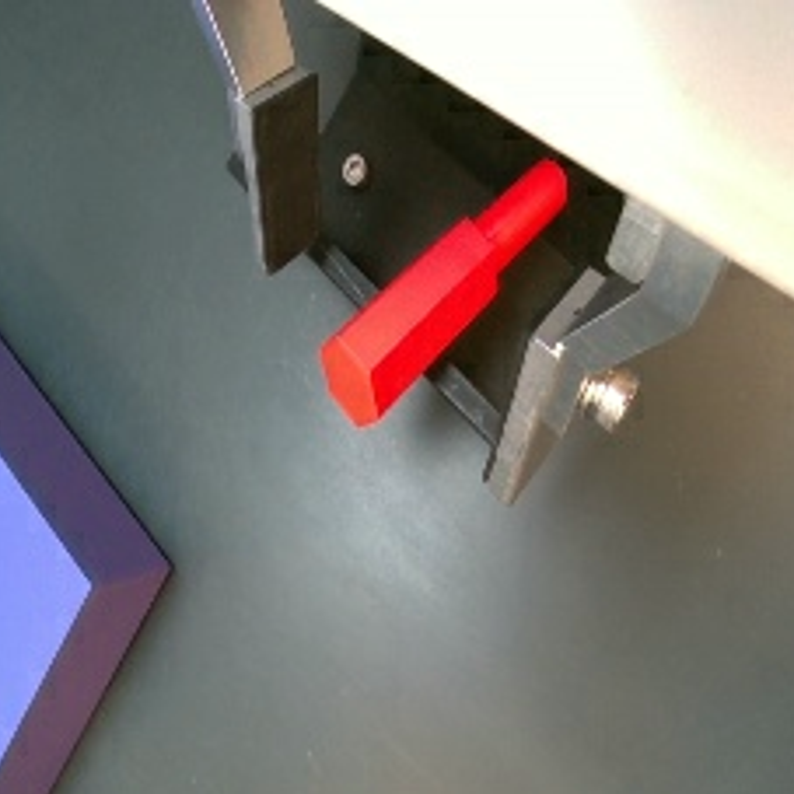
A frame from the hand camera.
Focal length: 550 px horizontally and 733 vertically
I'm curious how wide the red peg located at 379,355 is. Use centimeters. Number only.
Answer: 2.1
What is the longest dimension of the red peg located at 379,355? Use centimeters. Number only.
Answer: 9.9
